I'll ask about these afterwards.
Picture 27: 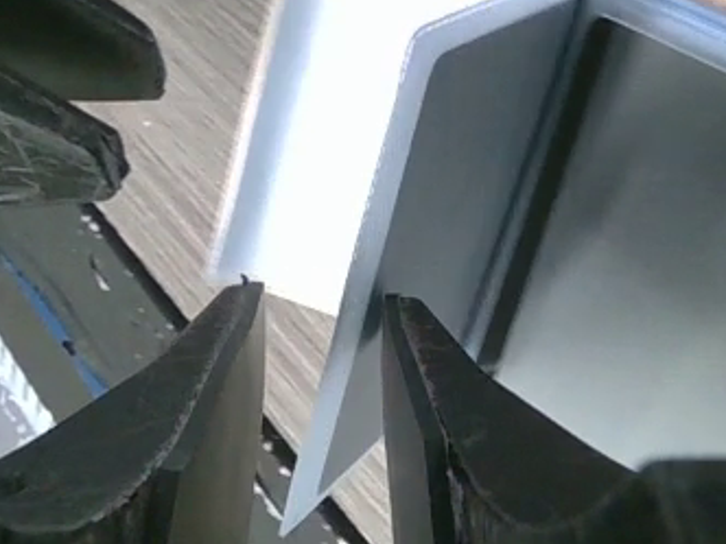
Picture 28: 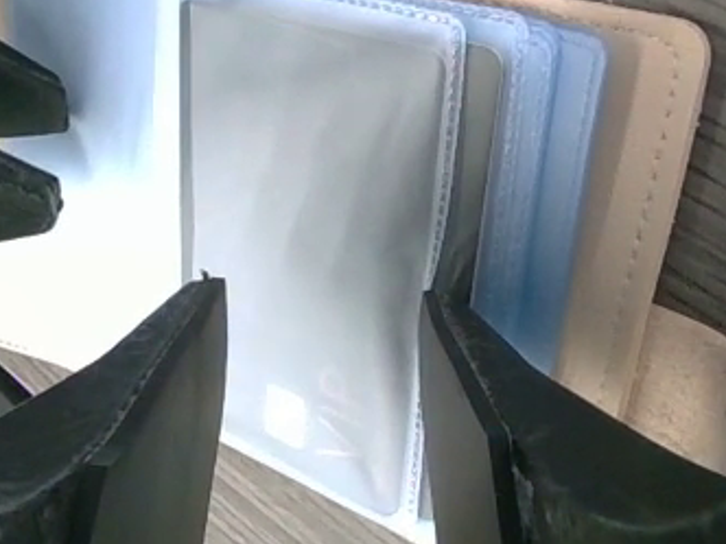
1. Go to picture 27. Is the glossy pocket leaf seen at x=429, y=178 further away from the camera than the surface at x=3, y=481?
yep
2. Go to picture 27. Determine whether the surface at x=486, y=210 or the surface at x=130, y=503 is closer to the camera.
It's the surface at x=130, y=503.
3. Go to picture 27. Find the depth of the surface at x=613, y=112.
The surface at x=613, y=112 sits about 16.7 centimetres away.
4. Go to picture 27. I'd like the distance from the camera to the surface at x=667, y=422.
Around 17.7 centimetres.
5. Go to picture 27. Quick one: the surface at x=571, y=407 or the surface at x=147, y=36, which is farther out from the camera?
The farther one is the surface at x=571, y=407.
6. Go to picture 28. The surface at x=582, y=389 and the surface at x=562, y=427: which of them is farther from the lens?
The more distant is the surface at x=582, y=389.
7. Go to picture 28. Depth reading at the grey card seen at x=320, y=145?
Somewhere near 15.9 centimetres.
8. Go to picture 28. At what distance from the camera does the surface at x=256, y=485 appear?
The camera is 20.8 centimetres from the surface at x=256, y=485.
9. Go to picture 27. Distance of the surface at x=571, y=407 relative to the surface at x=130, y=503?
Close to 13.7 centimetres.
